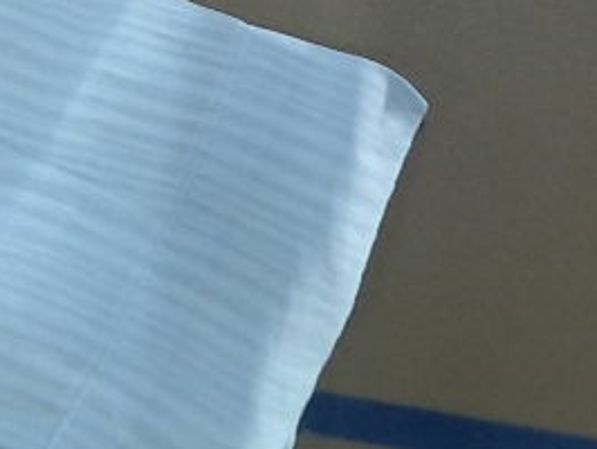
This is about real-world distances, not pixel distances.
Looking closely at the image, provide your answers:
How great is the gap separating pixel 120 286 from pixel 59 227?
0.020 meters

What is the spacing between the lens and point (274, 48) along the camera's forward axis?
24.7cm

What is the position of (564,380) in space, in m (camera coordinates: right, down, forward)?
(0.061, 0.036, 0.235)

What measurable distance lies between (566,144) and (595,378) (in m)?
0.054

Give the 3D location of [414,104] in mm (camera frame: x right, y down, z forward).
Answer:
(27, -28, 241)

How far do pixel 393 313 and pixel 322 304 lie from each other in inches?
0.66

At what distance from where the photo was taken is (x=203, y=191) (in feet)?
0.813

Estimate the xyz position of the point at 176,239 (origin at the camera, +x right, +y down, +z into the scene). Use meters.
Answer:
(-0.028, 0.003, 0.248)

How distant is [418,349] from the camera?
0.240 m

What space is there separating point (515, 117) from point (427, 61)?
0.97 inches

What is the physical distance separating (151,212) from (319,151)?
1.67 inches

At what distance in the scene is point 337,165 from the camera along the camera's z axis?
0.243 m

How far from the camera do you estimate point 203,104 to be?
0.249 meters

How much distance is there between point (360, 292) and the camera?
243 mm

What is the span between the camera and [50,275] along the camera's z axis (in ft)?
0.826

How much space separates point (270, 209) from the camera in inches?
9.64

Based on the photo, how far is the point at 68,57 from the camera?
25.3 cm

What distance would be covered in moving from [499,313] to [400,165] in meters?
0.041
